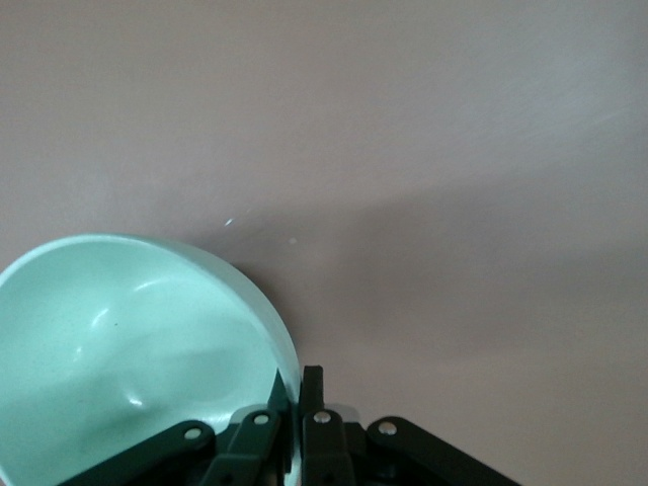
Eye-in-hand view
Prompt: The spot at (x=469, y=448) vs the spot at (x=192, y=330): is the first one farther from the camera?
Response: yes

Prompt: In this picture, how far from the camera is the spot at (x=309, y=204)?
Response: approximately 31.6 cm

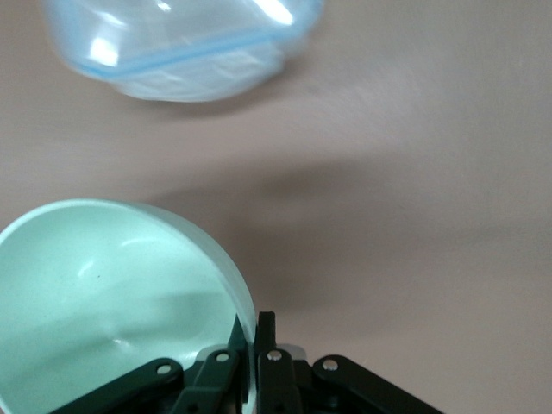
Prompt: The spot at (x=122, y=327) vs the spot at (x=376, y=75): is the first one farther from the camera?
Response: no

Prompt: In this picture, how far from the camera is the spot at (x=401, y=132)?
Response: approximately 23.1 cm

